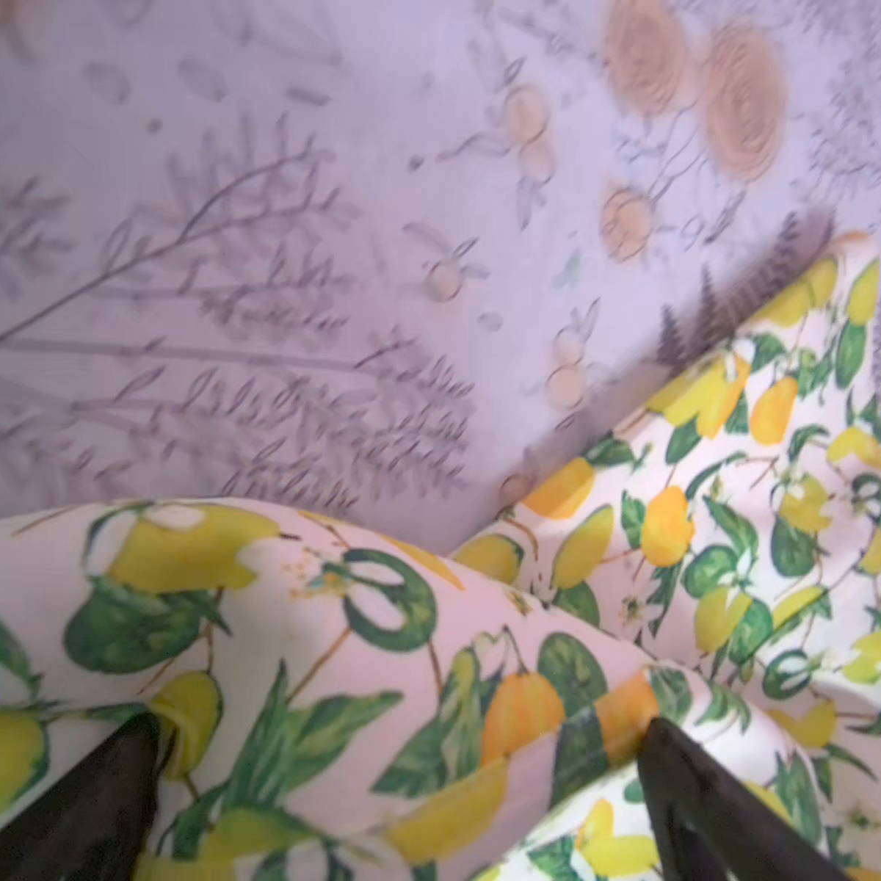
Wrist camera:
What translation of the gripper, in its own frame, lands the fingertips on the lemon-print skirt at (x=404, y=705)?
left: 0.0 centimeters, then up: 2.5 centimeters, then back: 1.3 centimeters

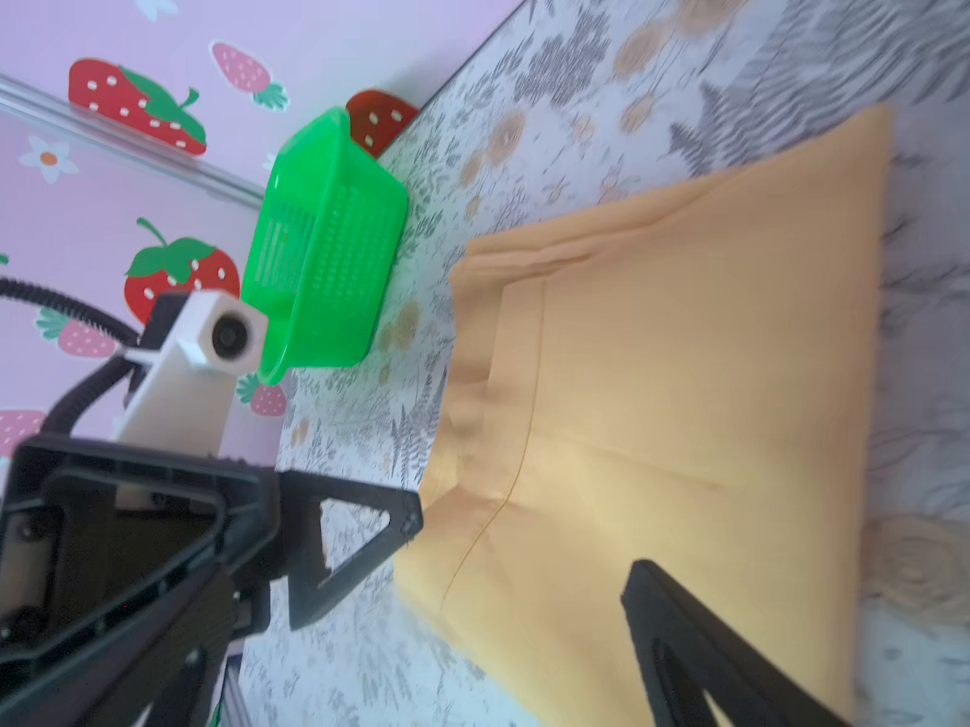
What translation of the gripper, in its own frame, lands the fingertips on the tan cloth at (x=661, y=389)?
right: 9.4 centimeters, then up: 0.2 centimeters, then forward: 8.2 centimeters

